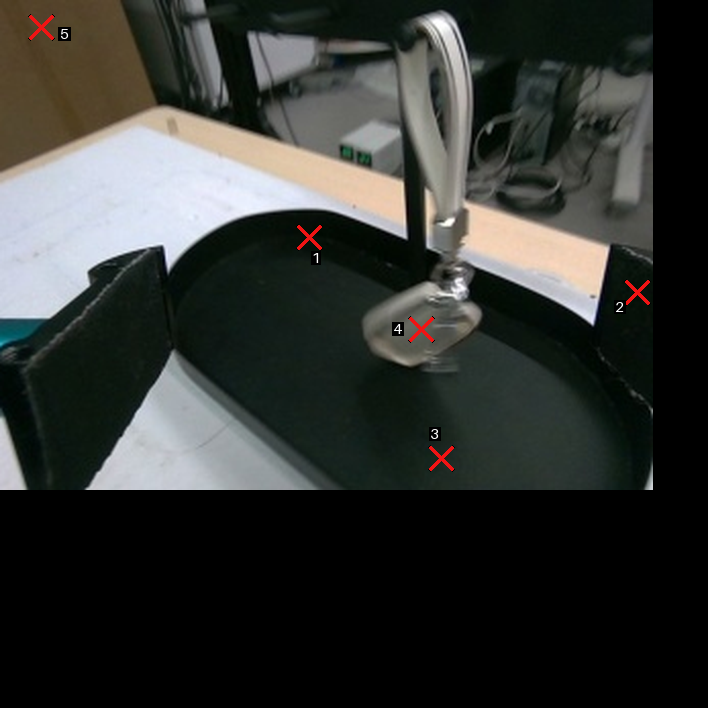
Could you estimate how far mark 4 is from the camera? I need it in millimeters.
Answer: 231
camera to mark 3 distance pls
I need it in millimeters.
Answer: 219
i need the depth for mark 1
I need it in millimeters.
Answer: 360
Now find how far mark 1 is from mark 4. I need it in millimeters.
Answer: 152
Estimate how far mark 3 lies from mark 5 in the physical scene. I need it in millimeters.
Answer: 2007
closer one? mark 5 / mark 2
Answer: mark 2
